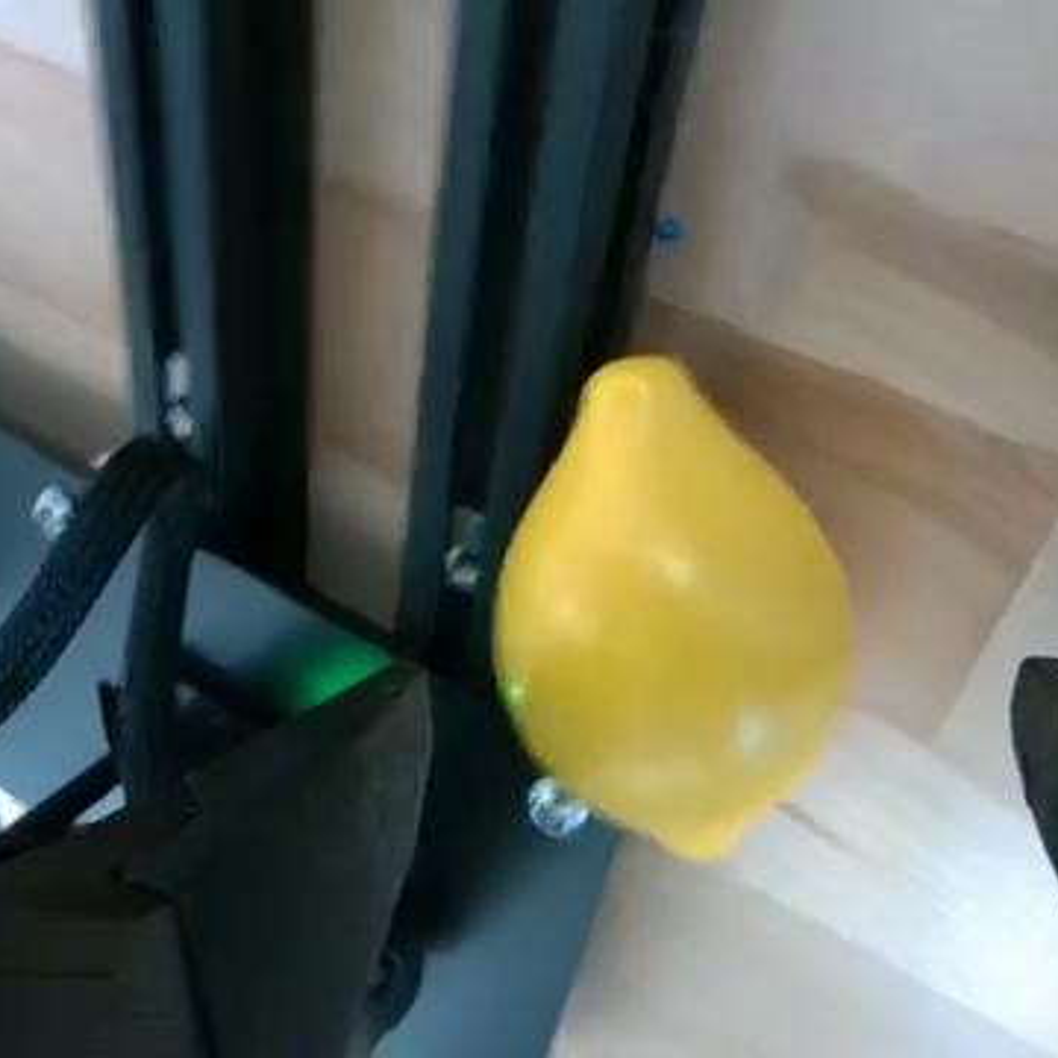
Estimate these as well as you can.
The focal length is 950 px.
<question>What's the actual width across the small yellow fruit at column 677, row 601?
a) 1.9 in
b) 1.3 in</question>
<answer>a</answer>
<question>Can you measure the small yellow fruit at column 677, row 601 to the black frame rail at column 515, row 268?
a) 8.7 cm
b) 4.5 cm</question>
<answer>b</answer>
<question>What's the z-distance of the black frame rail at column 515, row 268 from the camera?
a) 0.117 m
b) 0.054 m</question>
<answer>a</answer>
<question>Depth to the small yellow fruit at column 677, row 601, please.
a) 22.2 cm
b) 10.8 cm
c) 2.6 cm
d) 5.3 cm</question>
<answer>b</answer>
